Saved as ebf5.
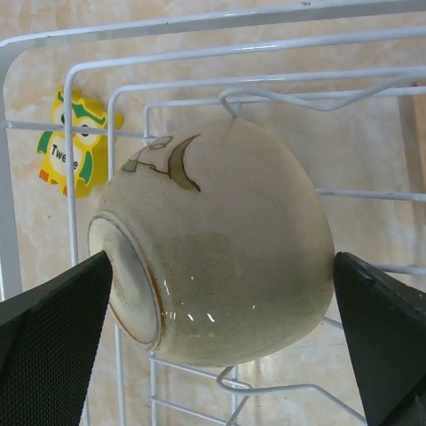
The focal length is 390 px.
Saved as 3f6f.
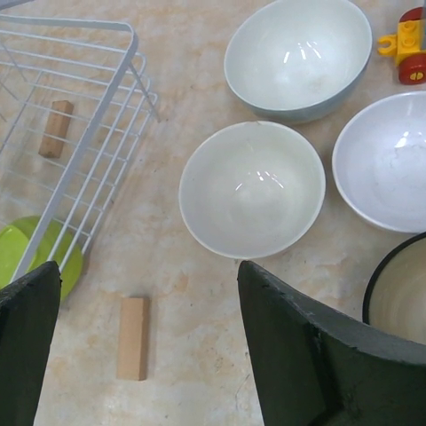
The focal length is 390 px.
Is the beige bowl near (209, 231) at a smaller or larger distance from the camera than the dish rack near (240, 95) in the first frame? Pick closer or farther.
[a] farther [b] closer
b
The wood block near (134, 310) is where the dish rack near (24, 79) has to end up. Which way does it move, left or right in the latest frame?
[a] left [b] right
b
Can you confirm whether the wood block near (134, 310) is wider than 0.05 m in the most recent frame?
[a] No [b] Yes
a
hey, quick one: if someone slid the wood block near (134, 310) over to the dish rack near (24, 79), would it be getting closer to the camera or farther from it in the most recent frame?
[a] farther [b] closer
a
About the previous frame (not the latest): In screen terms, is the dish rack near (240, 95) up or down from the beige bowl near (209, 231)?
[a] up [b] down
a
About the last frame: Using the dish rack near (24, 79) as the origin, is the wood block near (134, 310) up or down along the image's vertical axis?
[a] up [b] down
b
